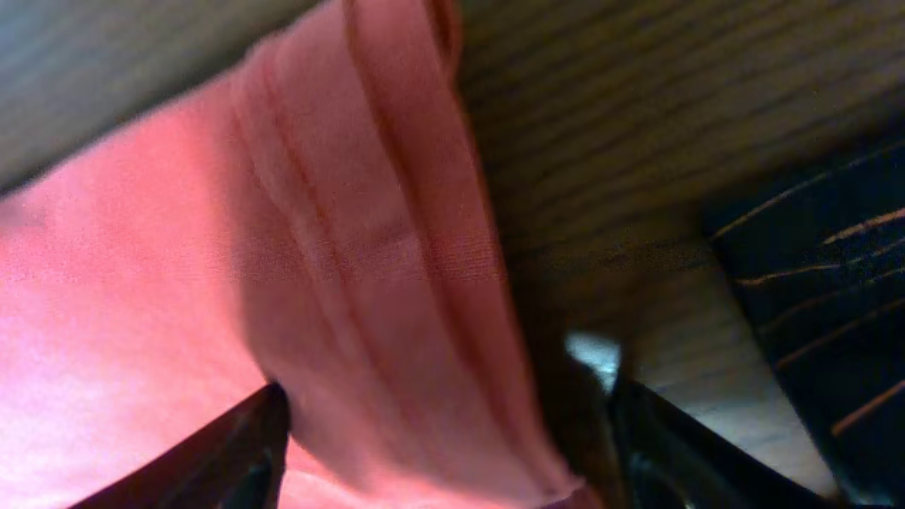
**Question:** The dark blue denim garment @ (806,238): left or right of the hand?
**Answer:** Right.

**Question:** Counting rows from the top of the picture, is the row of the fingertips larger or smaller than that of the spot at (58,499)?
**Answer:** Smaller.

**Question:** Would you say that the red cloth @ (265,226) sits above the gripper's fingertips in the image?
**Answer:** Yes.

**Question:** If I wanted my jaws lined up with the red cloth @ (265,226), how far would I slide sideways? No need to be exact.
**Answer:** 3 centimeters left.

